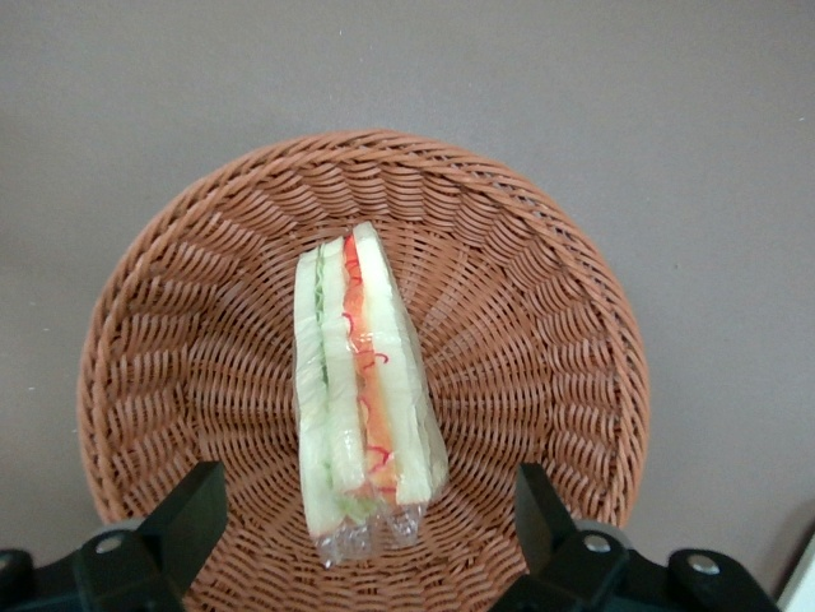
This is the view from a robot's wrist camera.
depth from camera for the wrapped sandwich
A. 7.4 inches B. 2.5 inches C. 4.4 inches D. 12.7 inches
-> A
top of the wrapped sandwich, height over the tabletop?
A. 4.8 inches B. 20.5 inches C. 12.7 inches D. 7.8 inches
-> A
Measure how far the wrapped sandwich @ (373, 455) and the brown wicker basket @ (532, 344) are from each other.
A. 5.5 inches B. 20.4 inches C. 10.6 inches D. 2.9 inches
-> A
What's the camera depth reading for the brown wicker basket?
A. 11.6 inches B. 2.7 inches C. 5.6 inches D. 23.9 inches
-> A
